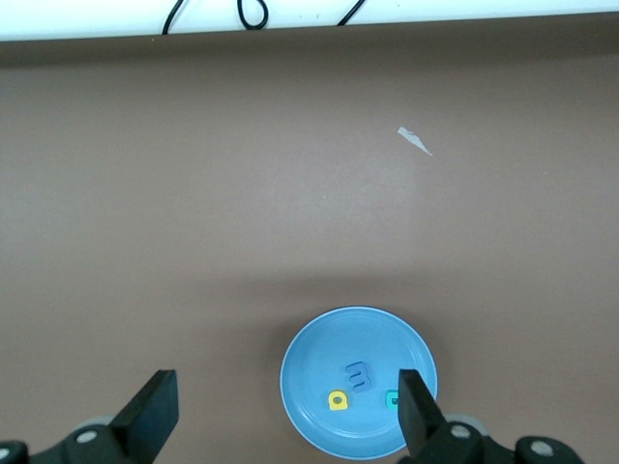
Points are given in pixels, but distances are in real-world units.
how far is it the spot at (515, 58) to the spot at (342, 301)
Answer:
37.9 centimeters
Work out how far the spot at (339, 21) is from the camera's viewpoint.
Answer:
48.0 centimeters
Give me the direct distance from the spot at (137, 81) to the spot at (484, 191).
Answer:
47.8 centimeters
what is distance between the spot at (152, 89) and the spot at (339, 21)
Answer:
26.3 centimeters
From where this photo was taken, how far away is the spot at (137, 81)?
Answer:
49.9 centimeters
